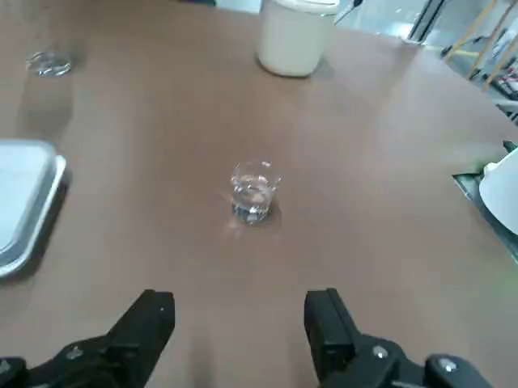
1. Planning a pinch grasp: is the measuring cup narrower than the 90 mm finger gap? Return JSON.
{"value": true}
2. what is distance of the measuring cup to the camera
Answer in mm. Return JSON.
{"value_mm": 363}
